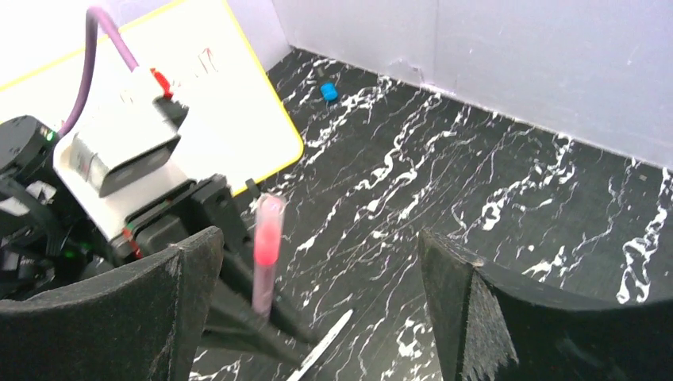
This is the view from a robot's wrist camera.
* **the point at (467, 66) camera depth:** 54 cm
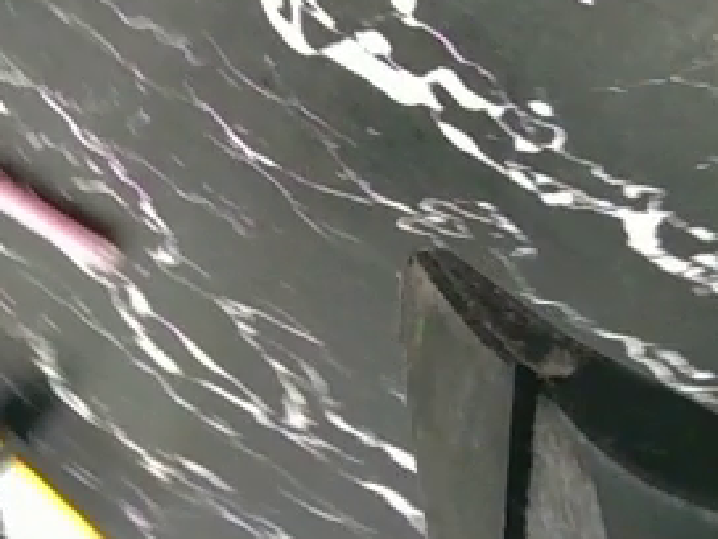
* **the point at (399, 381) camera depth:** 39 cm
